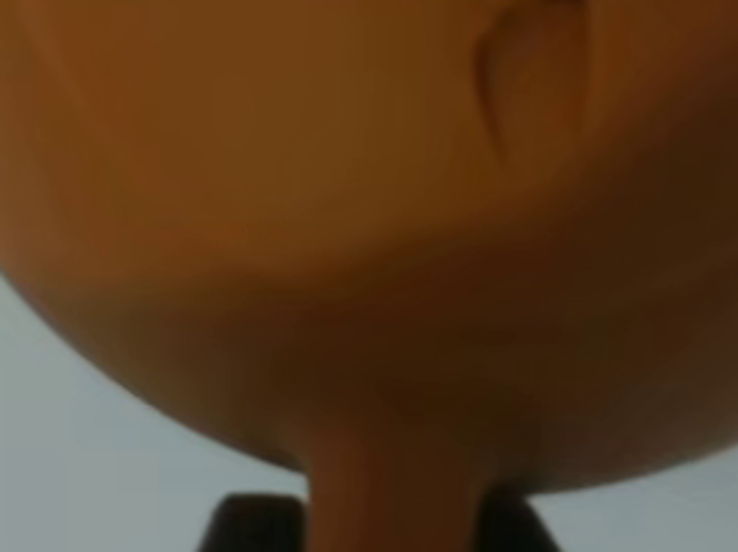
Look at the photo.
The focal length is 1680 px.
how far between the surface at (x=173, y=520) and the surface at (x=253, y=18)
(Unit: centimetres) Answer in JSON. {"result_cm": 32.2}
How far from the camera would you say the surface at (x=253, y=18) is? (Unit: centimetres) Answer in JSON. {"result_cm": 9.1}
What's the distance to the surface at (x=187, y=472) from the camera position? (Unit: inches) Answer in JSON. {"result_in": 15.9}
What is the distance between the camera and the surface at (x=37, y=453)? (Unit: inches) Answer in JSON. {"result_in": 15.7}
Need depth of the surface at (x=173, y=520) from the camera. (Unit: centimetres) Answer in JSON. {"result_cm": 40.3}
